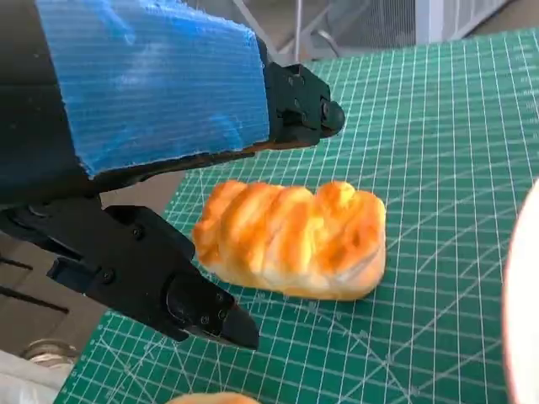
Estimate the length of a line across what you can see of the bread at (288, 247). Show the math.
True size ≈ 6.0 cm
Edge pixels: (288, 295), (290, 187)
Apparent size = √((290 - 288)² + (295 - 187)²) = 108 px
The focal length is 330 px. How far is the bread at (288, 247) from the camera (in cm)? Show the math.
Distance = focal length × true size / apparent size = 330 × 6.0 / 108 = 18.3 cm
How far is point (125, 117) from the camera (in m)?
0.057
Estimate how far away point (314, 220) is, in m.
0.173
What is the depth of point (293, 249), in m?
0.167
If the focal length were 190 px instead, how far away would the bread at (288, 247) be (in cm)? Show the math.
Distance = focal length × true size / apparent size = 190 × 6.0 / 108 = 10.6 cm
